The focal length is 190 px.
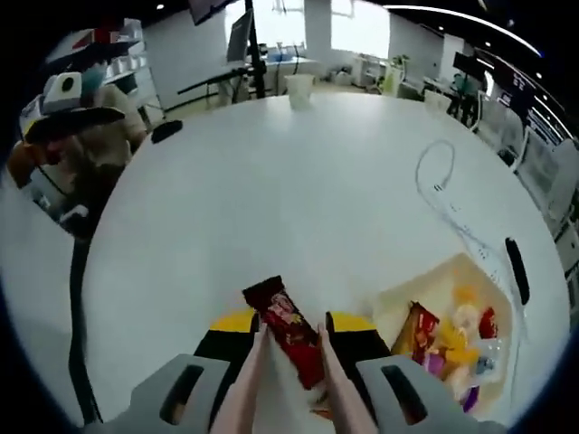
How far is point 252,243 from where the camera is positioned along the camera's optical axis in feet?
0.62

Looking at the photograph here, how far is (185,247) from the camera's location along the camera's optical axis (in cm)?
18.9

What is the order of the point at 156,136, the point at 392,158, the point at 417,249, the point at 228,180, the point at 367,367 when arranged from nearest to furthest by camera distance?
1. the point at 367,367
2. the point at 417,249
3. the point at 228,180
4. the point at 392,158
5. the point at 156,136

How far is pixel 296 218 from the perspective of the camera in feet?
0.68

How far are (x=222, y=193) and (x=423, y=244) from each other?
0.840 feet

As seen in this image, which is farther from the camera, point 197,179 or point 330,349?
point 197,179

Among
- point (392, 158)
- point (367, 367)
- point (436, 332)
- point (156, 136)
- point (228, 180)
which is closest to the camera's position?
point (367, 367)

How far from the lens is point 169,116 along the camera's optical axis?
2.81 meters

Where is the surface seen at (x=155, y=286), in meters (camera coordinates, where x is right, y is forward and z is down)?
(-0.149, 0.161, 0.067)

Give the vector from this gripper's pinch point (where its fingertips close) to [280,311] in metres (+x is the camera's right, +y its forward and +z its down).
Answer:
(-0.021, 0.014, 0.014)

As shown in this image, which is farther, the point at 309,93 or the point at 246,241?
the point at 309,93

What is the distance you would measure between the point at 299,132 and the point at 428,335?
35.9 cm

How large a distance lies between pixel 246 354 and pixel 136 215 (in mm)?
285

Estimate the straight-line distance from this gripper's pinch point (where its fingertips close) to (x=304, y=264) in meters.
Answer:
0.05

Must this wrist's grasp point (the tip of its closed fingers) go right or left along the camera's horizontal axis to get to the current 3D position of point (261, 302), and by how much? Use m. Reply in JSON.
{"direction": "left", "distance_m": 0.037}

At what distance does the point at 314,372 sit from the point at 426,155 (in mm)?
393

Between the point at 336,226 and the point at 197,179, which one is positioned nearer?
the point at 336,226

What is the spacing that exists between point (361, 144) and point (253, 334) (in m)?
0.33

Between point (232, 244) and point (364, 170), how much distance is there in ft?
0.67

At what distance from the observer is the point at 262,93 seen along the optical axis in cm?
68.0

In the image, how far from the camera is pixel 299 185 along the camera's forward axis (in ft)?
0.78

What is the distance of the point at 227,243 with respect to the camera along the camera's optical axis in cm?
19.1

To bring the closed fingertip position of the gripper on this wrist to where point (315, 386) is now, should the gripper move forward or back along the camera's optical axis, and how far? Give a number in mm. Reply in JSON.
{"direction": "back", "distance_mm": 22}

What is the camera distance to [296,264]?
17.6 centimetres

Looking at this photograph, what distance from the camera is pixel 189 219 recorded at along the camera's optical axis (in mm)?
213

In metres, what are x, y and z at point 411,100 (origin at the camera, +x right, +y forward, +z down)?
(0.500, 0.569, -0.521)

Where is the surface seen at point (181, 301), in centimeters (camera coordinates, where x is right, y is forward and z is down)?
(-10.8, 15.3, 7.5)
